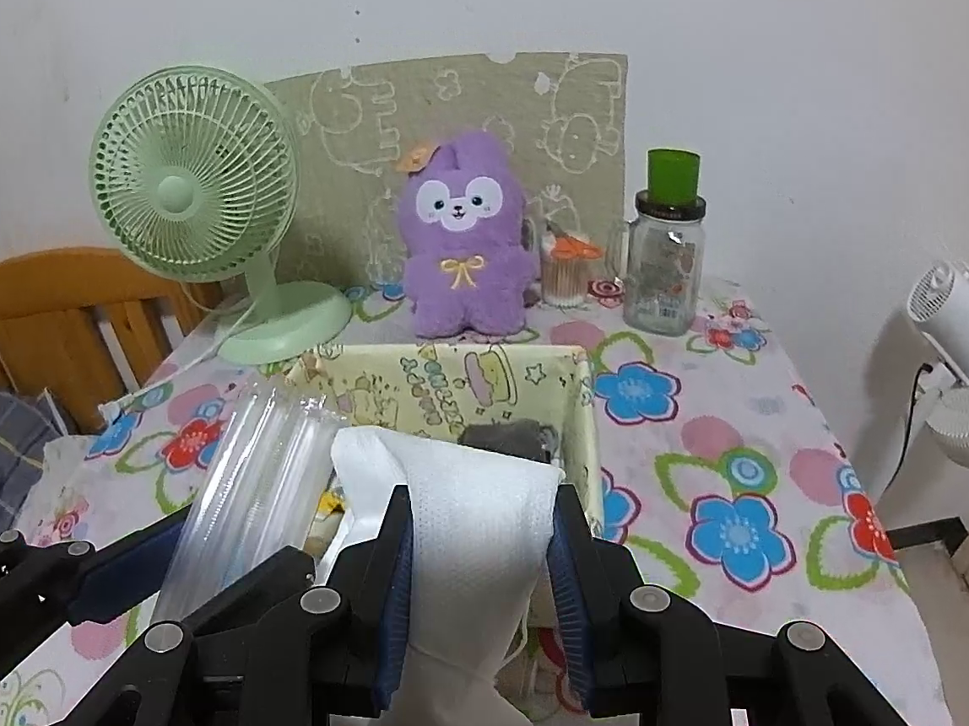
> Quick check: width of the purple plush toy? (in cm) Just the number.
12.3
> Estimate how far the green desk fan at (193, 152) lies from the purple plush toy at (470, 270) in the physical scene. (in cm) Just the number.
28.9
